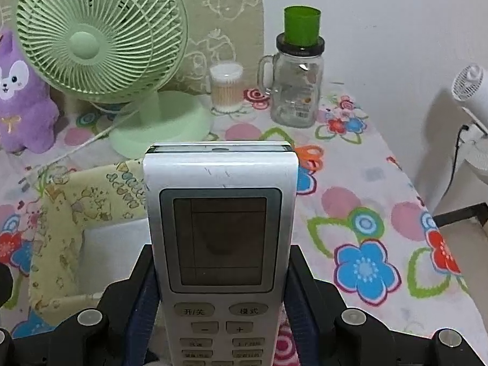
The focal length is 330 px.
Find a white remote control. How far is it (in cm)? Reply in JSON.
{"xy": [219, 203], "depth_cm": 9.3}
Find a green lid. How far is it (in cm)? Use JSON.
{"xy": [299, 18], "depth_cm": 40.6}
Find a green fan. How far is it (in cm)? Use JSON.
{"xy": [99, 13], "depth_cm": 29.1}
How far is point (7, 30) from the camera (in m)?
0.46
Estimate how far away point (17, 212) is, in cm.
42.8
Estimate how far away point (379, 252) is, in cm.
35.0
